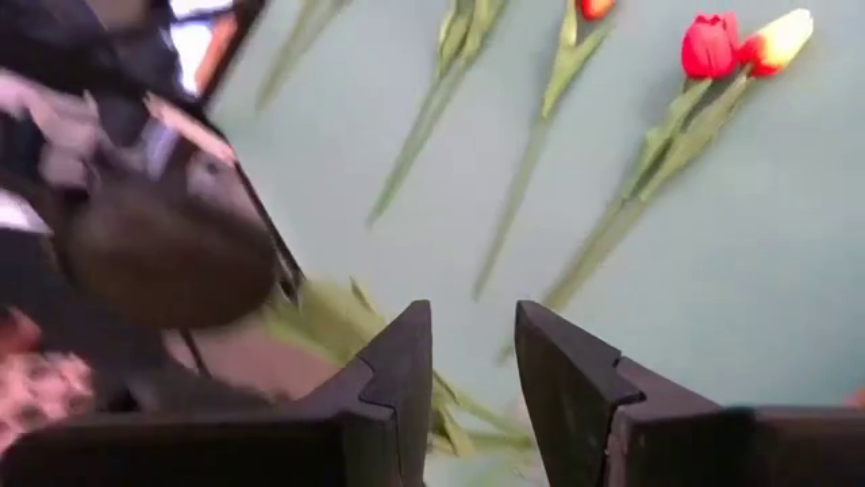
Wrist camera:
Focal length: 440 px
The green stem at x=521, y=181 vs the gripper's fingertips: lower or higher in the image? higher
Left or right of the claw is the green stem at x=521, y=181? right
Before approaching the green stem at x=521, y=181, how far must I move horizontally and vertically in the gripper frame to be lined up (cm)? 6.5 centimeters right, then 3.7 centimeters down
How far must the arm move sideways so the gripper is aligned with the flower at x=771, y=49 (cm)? 21.4 centimeters right
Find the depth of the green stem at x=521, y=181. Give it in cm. approx. 42.0 centimeters
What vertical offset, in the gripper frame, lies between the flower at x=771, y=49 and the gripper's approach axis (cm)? 7.6 centimeters up
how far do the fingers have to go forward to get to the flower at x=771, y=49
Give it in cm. approx. 23.0 centimeters
